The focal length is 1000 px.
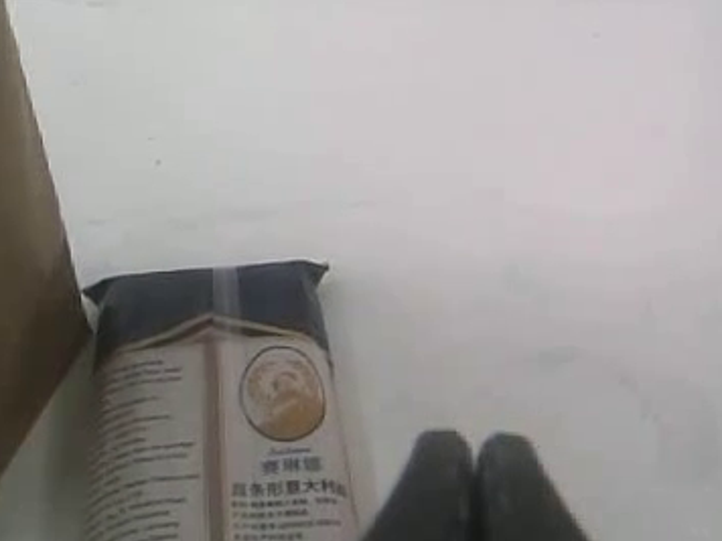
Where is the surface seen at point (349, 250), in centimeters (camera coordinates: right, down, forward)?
(-0.5, -1.0, 47.0)

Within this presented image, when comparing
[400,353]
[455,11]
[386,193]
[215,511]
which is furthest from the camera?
[455,11]

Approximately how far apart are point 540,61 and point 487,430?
29.0 cm

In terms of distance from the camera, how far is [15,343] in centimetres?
37.0

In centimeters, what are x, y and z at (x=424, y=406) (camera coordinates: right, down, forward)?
(2.5, 5.4, 39.5)

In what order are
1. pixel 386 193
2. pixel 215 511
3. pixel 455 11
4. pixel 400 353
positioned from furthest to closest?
pixel 455 11
pixel 386 193
pixel 400 353
pixel 215 511

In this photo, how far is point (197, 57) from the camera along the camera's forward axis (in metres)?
0.614

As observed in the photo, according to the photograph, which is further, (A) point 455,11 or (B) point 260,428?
(A) point 455,11

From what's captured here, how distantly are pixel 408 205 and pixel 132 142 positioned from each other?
156 millimetres

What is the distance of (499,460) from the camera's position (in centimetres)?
10.8

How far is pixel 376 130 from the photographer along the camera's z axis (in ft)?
1.791

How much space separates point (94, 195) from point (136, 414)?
0.178 meters

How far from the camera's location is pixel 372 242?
474 millimetres

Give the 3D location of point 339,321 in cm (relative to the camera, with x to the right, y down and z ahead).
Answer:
(-0.9, 2.2, 43.4)

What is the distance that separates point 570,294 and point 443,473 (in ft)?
1.138

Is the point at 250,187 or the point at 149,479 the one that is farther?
the point at 250,187

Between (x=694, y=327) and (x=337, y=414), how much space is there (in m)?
0.161

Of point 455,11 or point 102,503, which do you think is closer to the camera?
point 102,503

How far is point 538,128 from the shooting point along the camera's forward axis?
54.1cm

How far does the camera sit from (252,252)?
47.2 cm

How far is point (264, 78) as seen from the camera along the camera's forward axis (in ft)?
1.945

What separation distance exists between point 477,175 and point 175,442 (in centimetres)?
22.7

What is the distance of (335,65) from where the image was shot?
23.63 inches
